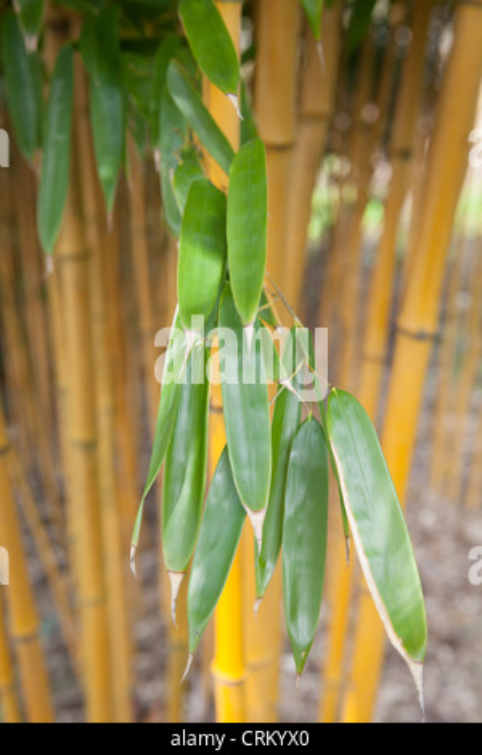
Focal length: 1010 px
Between the surface at (283, 489) and the green bamboo leaf located at (379, 529), what's the distance?
A) 0.252 metres
B) 0.058 metres
C) 0.095 metres
D) 0.154 metres
Answer: B
Depth reading at the surface at (249, 227)?
A) 0.632 metres
B) 0.432 metres
Answer: B
I'd like to know the distance between the surface at (245, 360) and the surface at (249, 227).
A) 0.008 metres
B) 0.058 metres
C) 0.015 metres
D) 0.030 metres
Answer: B
Is the green bamboo leaf located at (379, 529) at less than 0.3 metres from the camera?
A) Yes
B) No
Answer: B
camera to the surface at (102, 102) distance pls
A) 0.572 metres
B) 0.368 metres
Answer: A
